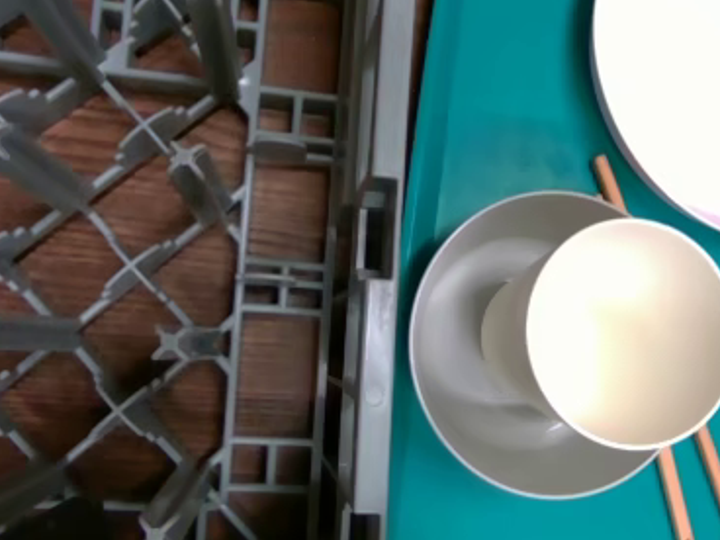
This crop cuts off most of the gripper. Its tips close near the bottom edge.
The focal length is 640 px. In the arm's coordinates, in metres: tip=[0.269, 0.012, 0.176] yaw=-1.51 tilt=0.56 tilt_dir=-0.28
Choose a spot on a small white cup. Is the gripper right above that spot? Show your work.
Small white cup: pixel (632, 331)
Going straight down, the gripper lands at: (352, 448)
Offset right in the picture ~ 0.098 m
Offset up in the picture ~ 0.035 m
Picture right, in the arm's axes = (cos(yaw), sin(yaw)) = (cos(-1.51), sin(-1.51)) = (0.061, -0.998)
Picture up, in the arm's axes = (-sin(yaw), cos(yaw)) = (0.998, 0.061)
Move = offset right * picture right + offset up * picture up = 0.098 * (0.061, -0.998) + 0.035 * (0.998, 0.061) = (0.041, -0.096) m
Goal = tip + move = (0.269, 0.012) + (0.041, -0.096) = (0.310, -0.084) m
Distance to move = sqrt(0.041**2 + (-0.096)**2) = 0.104 m
Lined up (within 0.02 m)? 0.104 >= 0.02, so no
